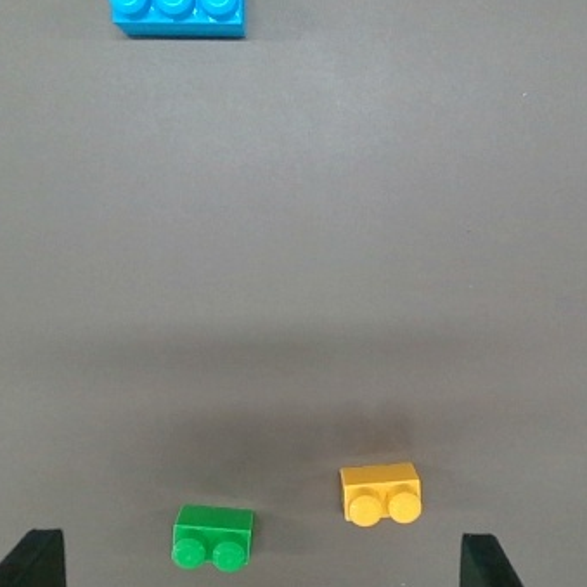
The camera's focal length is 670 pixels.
Question: Moving the gripper left: does that take it toward the block near (170, 6)?
Answer: Yes.

Question: What's the sideways direction that gets the gripper clear of the green two-stud brick near (217, 534)?
Answer: right

Question: Down or up in the picture: which way must the green two-stud brick near (217, 534) go to end up at the block near (170, 6)?
Answer: up

Question: Is the gripper's fingertip position short of the block near (170, 6) after moving 17 centimeters forward?
Answer: Yes.

